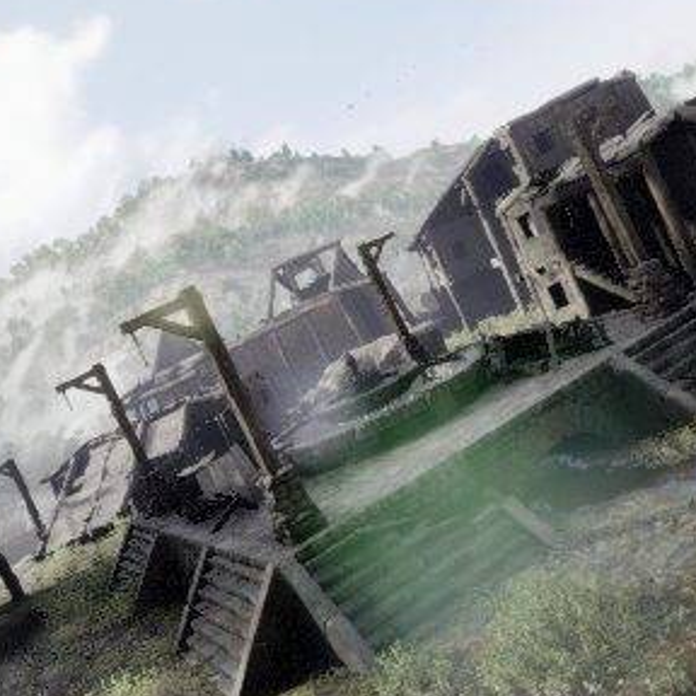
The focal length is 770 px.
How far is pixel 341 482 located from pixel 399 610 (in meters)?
4.53

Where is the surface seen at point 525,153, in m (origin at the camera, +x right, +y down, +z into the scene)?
(8.06, -9.05, 37.87)

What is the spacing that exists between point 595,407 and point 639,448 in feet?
3.48

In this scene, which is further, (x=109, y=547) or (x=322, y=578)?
(x=109, y=547)

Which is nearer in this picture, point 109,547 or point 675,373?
point 675,373

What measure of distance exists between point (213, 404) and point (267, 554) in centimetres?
2362

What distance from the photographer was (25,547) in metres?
55.3

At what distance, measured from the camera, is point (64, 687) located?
52.5 feet

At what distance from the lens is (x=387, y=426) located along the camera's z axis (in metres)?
17.3

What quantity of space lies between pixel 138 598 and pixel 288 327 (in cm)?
2954

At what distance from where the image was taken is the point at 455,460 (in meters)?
14.2

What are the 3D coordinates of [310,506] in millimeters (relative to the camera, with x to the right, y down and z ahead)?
(-714, 2782, 13481)

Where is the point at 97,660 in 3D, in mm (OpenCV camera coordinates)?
(-5477, 6845, 16177)

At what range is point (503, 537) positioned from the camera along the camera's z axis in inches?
517

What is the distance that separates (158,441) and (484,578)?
25179 millimetres

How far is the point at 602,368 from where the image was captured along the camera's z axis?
16.1 meters

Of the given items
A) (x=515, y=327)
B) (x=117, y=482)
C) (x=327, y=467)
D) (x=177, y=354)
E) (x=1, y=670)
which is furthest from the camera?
(x=177, y=354)

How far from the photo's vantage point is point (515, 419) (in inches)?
587

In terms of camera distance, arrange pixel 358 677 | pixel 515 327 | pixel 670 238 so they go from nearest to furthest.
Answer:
1. pixel 358 677
2. pixel 670 238
3. pixel 515 327

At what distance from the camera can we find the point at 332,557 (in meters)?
12.7

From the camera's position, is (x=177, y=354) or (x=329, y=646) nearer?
(x=329, y=646)

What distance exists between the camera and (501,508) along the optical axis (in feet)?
44.0

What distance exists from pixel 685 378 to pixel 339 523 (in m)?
7.65
